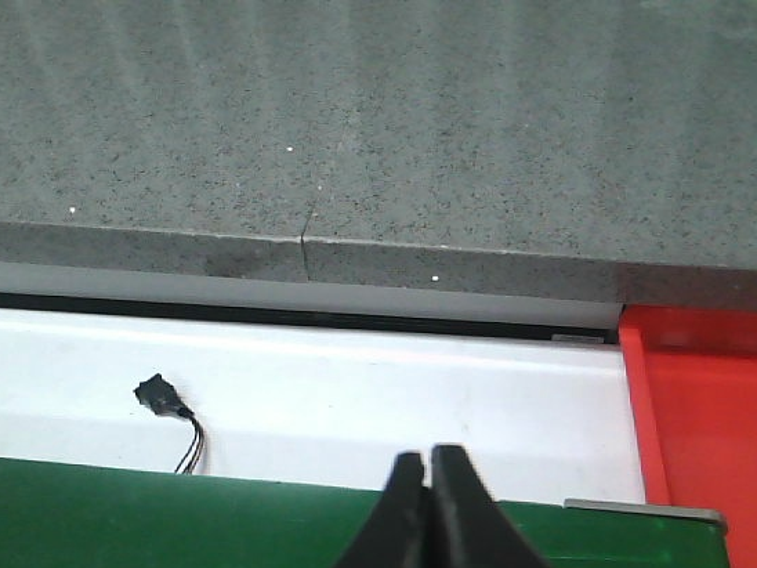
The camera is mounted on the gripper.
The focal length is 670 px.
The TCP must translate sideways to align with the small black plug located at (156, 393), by 18.7 centimeters to the left.
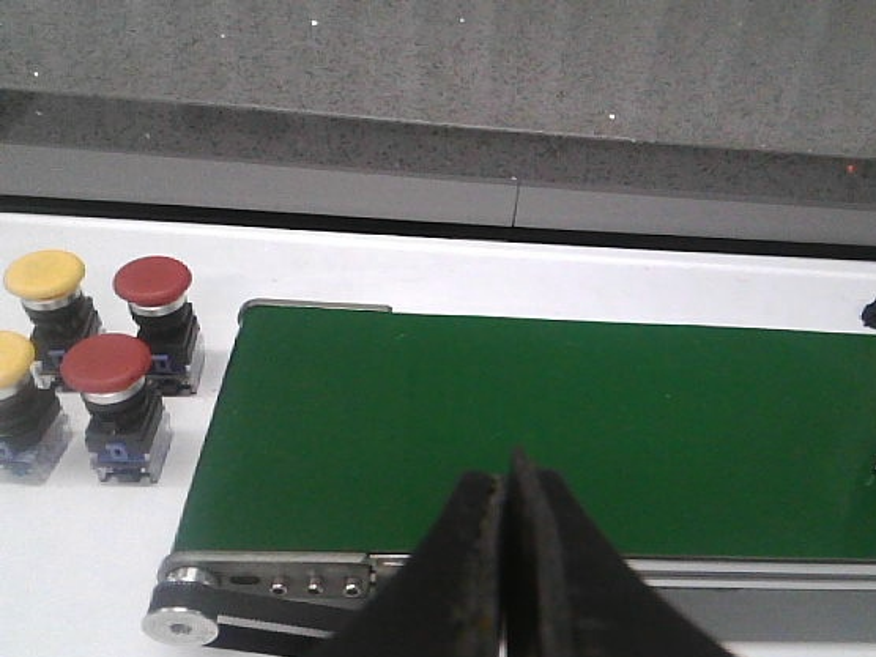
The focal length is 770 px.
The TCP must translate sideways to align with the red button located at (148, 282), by 18.3 centimeters to the left.
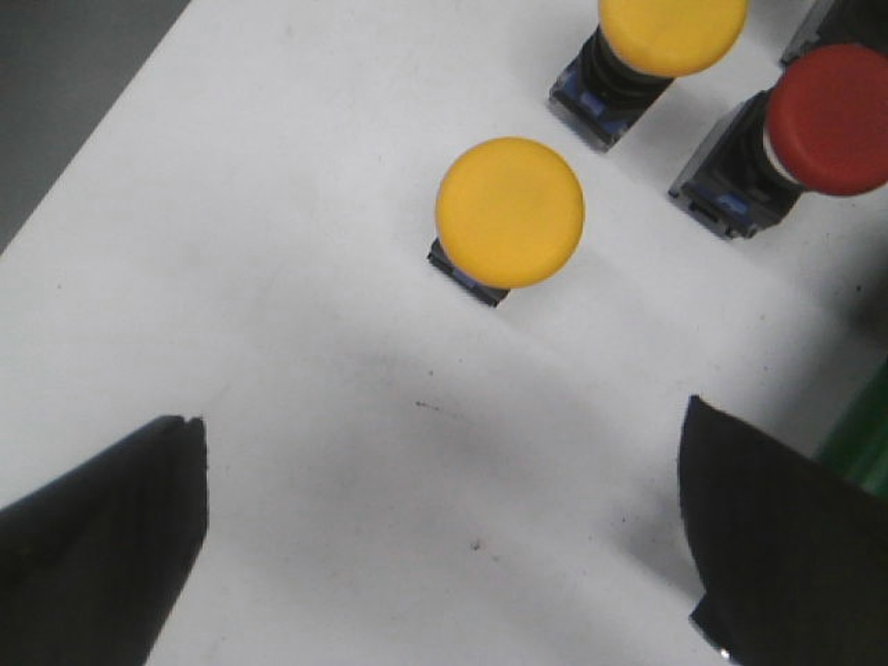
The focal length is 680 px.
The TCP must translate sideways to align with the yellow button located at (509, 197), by 1.8 centimeters to the right.
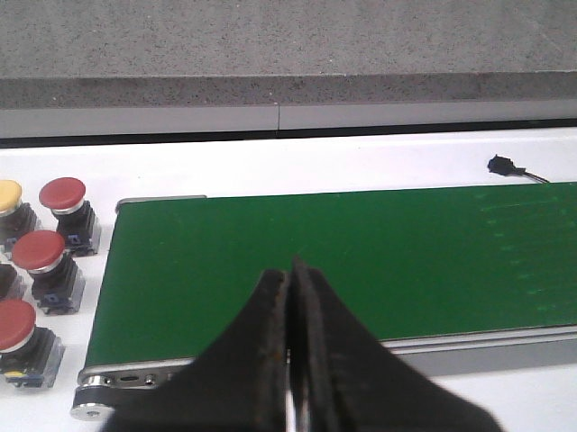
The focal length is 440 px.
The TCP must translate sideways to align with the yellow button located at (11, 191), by 24.0 centimeters to the left.
